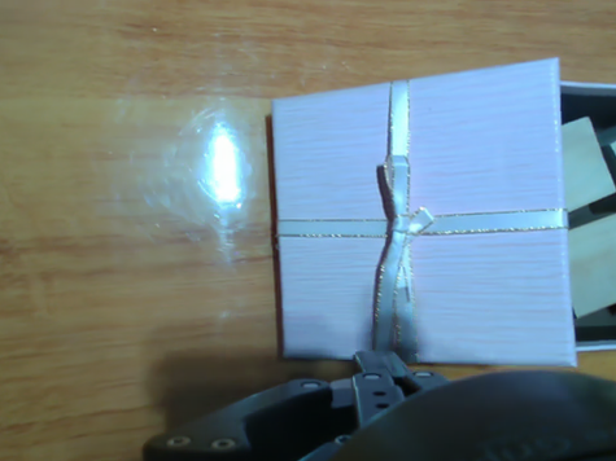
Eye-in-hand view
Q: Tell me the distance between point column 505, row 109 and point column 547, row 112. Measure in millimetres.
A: 19 millimetres.
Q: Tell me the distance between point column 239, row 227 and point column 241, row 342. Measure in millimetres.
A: 72 millimetres.
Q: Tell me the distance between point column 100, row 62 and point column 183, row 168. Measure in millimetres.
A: 81 millimetres.
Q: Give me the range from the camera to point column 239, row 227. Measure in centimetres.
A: 36.4 centimetres.
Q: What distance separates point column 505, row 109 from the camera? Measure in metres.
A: 0.299 metres.
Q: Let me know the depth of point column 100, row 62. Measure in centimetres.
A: 35.1 centimetres.
